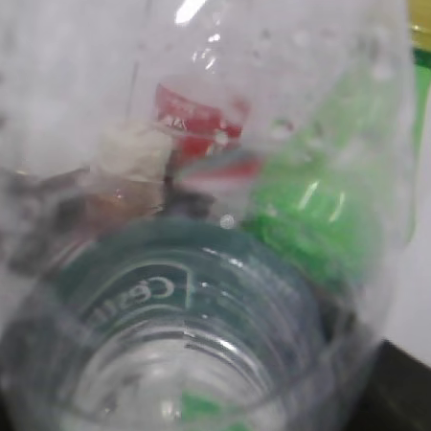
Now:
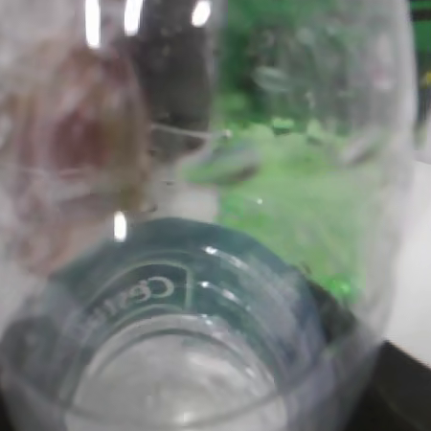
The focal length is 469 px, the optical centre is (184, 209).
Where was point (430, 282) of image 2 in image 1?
out of view
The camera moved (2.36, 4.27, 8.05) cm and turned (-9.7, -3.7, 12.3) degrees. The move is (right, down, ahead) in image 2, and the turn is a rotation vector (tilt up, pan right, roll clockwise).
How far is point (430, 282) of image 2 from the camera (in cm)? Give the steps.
In image 1: out of view, so can't triangulate
Estimated depth: about 19.0 cm
